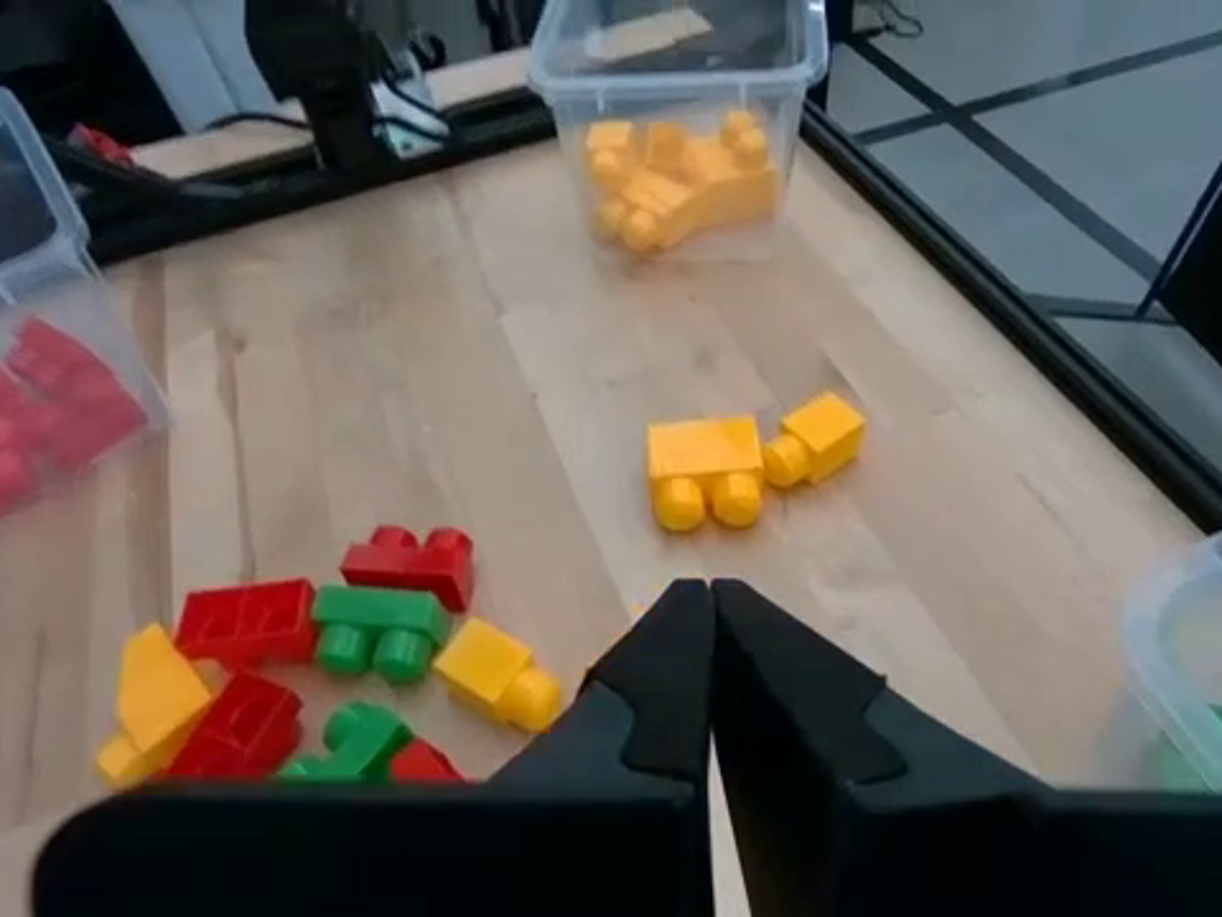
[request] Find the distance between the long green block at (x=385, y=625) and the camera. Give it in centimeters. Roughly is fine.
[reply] 41 cm
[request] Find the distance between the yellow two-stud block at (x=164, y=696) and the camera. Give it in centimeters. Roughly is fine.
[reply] 39 cm
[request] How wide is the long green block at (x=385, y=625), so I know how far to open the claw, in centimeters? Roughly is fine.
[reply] 4 cm
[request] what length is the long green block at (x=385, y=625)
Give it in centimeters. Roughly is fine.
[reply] 6 cm
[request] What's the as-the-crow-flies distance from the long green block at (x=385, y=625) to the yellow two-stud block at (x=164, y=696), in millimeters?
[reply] 108 mm
